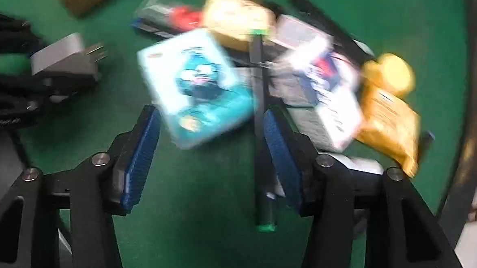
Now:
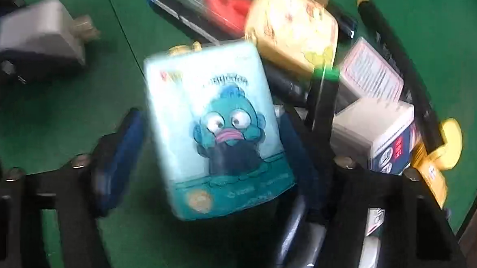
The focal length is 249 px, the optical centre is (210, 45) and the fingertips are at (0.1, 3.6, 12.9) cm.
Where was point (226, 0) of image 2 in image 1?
[185, 14]
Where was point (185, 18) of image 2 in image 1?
[160, 32]
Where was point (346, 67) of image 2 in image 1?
[278, 35]
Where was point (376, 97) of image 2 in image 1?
[307, 48]
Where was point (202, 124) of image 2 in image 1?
[182, 78]
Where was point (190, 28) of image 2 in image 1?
[163, 36]
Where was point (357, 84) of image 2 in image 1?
[288, 44]
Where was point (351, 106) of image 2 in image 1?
[282, 55]
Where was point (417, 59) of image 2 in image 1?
[348, 22]
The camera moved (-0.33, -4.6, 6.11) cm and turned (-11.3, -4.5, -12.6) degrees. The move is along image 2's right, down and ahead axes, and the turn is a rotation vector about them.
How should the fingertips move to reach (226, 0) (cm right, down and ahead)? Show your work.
Same point in image 1: (185, 14)
Lens distortion: small
Without the rotation = (185, 14) rotated by (11.3, 4.5, 12.6) degrees = (217, -40)
Parallax in y = -40 - 0 = -40 px
Pixels from centre = -40 - 45 = -85 px
Depth = (focal length * move down - pixels from centre * move ahead) / parallax = (249 * (-4.6) - (-85) * 6.11) / (-40) = (-1145.4 - (-519.35)) / (-40) = -626.05 / (-40) = 15.7 cm
Right of the camera = (x - centre x) * depth / focal length = (226 - 210) * 15.7 / 249 = 1.0 cm
Down from the camera = (y - centre y) * depth / focal length = (0 - 45) * 15.7 / 249 = -2.8 cm
From the fingertips = (right, down, depth) - fingertips = (1.0, -2.8, 15.7) - (0.1, 3.6, 12.9) = (0.9, -6.4, 2.8) cm
Between the fingers? no
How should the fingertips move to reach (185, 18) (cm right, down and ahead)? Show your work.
Same point in image 1: (160, 32)
Lens distortion: small
Without the rotation = (160, 32) rotated by (11.3, 4.5, 12.6) degrees = (188, -26)
Parallax in y = -26 - 18 = -44 px
Pixels from centre = -26 - 45 = -71 px
Depth = (focal length * move down - pixels from centre * move ahead) / parallax = (249 * (-4.6) - (-71) * 6.11) / (-44) = (-1145.4 - (-433.81)) / (-44) = -711.59 / (-44) = 16.2 cm
Right of the camera = (x - centre x) * depth / focal length = (185 - 210) * 16.2 / 249 = -1.6 cm
Down from the camera = (y - centre y) * depth / focal length = (18 - 45) * 16.2 / 249 = -1.8 cm
From the fingertips = (right, down, depth) - fingertips = (-1.6, -1.8, 16.2) - (0.1, 3.6, 12.9) = (-1.7, -5.4, 3.3) cm
Between the fingers? no
